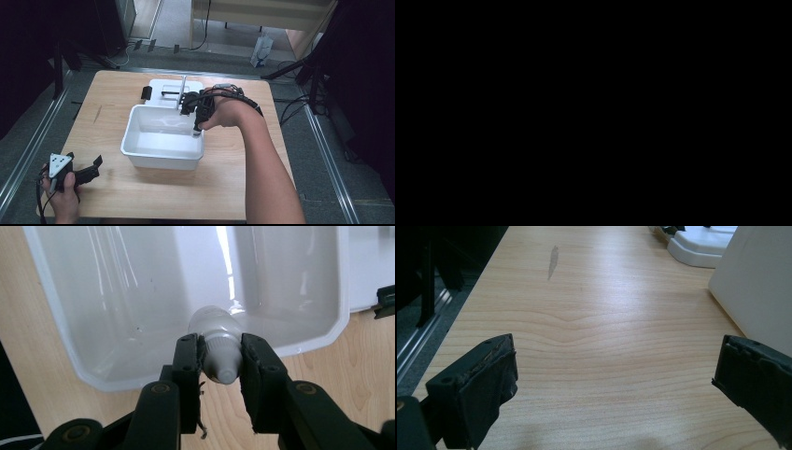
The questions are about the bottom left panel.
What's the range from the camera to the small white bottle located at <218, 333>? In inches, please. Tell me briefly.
Somewhere near 4.4 in.
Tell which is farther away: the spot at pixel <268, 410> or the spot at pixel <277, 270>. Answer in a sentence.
The spot at pixel <277, 270> is more distant.
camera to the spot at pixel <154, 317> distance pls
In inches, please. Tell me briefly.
10.3 in from the camera.
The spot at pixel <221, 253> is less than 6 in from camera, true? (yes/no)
No.
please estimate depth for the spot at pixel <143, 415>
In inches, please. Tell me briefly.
Close to 2.4 in.
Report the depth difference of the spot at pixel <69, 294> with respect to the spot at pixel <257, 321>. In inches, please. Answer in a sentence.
I'd say -3.7 in.
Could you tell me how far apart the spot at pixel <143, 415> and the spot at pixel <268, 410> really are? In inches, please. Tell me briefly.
About 1.7 in.
